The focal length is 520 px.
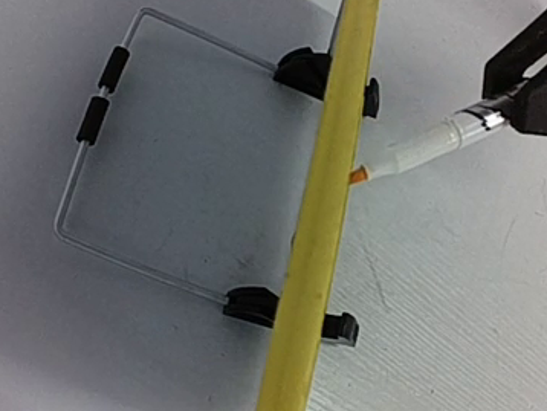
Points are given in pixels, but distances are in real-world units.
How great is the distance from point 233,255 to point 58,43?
0.548 feet

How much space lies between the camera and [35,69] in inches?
10.97

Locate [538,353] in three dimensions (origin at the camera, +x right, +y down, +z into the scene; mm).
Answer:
(198, 113, 346)

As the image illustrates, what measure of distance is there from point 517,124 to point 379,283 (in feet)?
0.601

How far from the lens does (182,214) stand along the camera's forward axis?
284mm

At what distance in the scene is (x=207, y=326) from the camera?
0.268 meters

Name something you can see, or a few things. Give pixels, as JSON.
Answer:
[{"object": "wire stand", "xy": [92, 171]}]

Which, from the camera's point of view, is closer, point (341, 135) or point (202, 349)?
point (341, 135)

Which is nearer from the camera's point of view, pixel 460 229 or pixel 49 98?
pixel 49 98

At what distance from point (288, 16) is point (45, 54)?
0.576 feet

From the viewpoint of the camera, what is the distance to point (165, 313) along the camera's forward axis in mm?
262

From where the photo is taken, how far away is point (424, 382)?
0.303m

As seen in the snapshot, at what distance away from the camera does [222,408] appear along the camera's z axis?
0.255 meters

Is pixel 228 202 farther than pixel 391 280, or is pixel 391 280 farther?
pixel 391 280

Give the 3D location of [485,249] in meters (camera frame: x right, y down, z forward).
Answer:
(0.154, 0.033, 0.357)

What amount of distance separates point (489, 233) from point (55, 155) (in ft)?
0.985

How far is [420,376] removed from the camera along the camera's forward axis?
0.303m

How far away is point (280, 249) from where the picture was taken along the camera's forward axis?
29.9 cm
